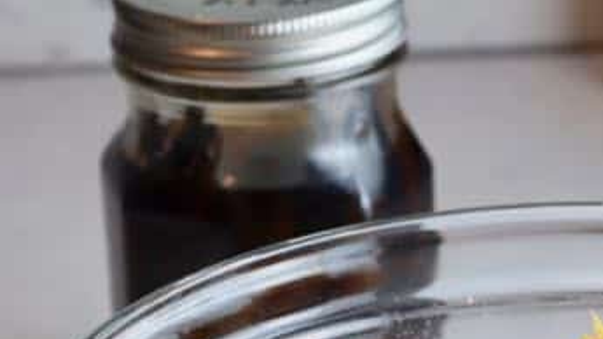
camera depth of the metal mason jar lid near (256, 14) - 90 cm.
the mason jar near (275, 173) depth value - 91 cm.
